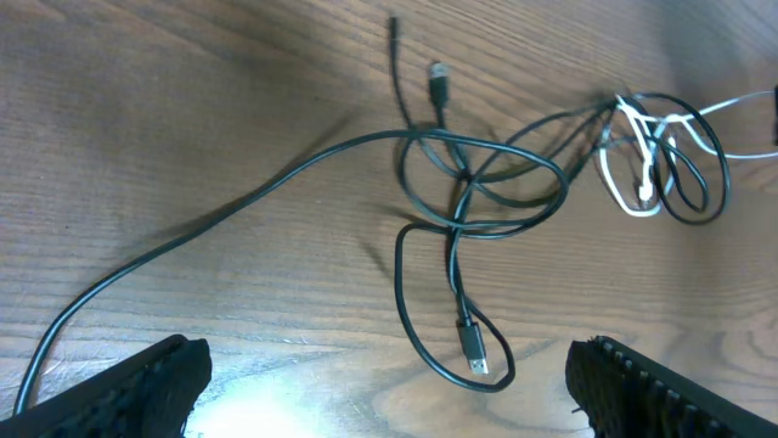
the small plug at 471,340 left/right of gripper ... Right
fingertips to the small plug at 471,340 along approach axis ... 16 centimetres
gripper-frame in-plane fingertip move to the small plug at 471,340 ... 6 centimetres to the right and 14 centimetres down
